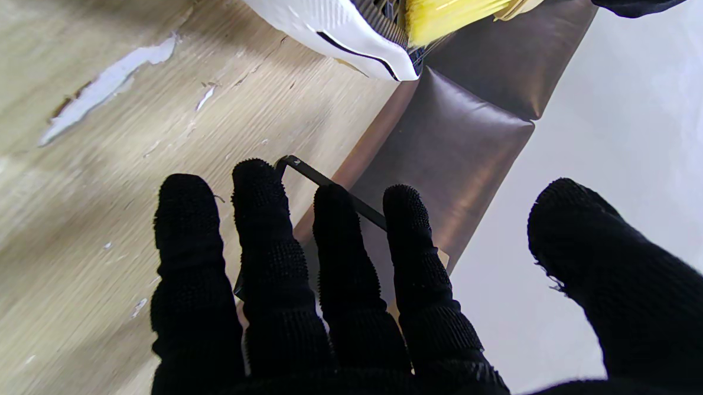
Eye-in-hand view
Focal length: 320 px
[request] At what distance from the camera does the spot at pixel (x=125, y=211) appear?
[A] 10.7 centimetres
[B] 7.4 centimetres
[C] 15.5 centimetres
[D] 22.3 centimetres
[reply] [C] 15.5 centimetres
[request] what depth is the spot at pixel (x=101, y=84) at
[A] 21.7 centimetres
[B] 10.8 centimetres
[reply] [B] 10.8 centimetres
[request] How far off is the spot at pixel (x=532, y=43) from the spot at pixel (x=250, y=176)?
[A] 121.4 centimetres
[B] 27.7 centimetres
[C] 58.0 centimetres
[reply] [C] 58.0 centimetres
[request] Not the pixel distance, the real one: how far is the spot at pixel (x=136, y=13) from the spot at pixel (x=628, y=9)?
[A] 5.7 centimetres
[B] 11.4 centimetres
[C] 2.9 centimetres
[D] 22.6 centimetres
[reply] [D] 22.6 centimetres
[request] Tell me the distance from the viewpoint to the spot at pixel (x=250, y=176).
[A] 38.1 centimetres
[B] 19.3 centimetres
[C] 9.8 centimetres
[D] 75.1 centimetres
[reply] [C] 9.8 centimetres
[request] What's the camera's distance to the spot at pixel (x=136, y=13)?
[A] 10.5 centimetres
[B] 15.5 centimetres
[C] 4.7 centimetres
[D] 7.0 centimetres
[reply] [A] 10.5 centimetres
